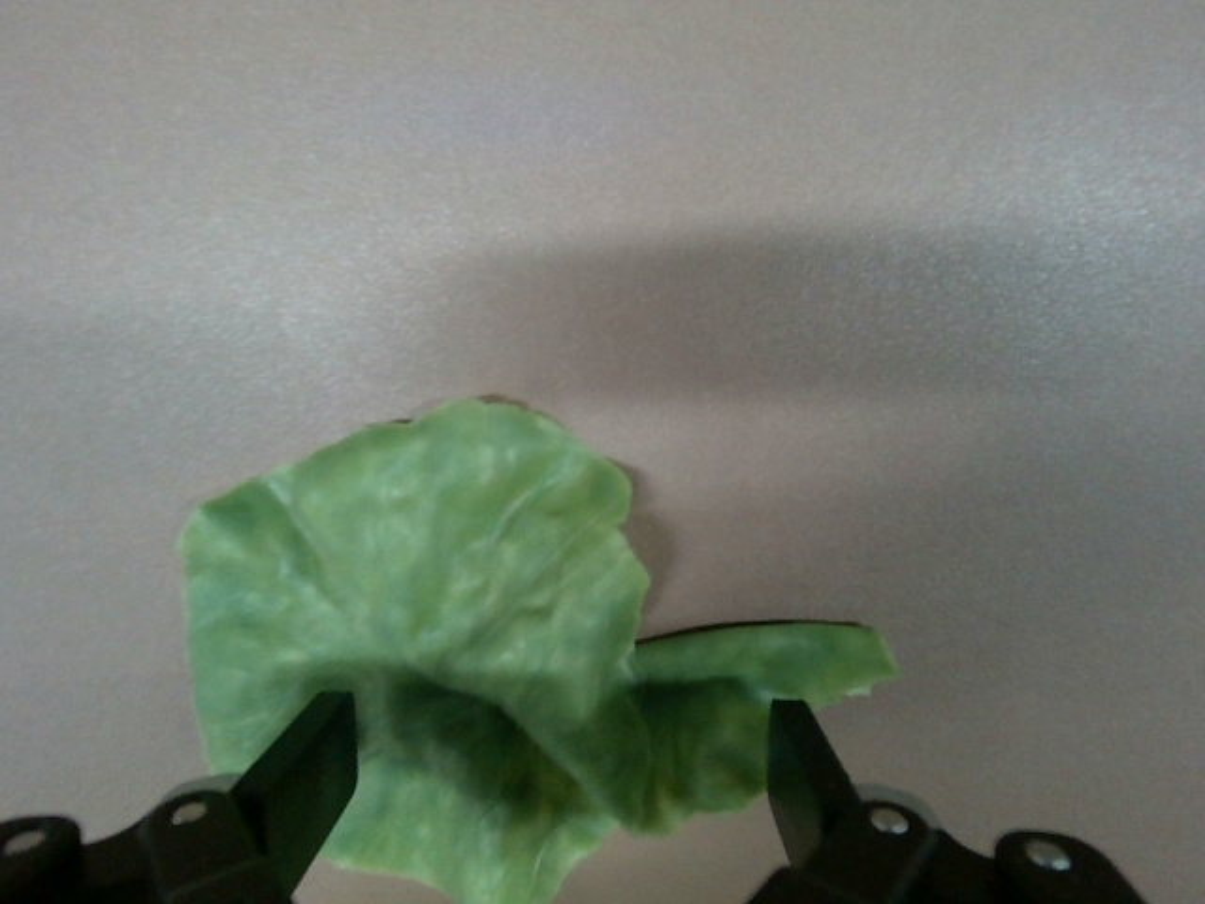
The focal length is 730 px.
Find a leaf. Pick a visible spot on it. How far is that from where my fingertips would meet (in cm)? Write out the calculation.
Where the fingertips would meet: pixel (562, 736), depth ~ 16.4 cm
Leaf: pixel (441, 569), depth ~ 14.6 cm
Forward = object depth - fingertip depth = 14.6 - 16.4 = -1.8 cm
Right of the fingertips ~ -2.3 cm
Down from the fingertips ~ -4.0 cm
Total distance = sqrt(forward**2 + right**2 + down**2) = sqrt((-1.8)**2 + (-2.3)**2 + (-4.0)**2) = 5.0 cm
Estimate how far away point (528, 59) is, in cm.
13.3
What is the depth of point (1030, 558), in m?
0.15
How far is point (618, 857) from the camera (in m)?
0.17
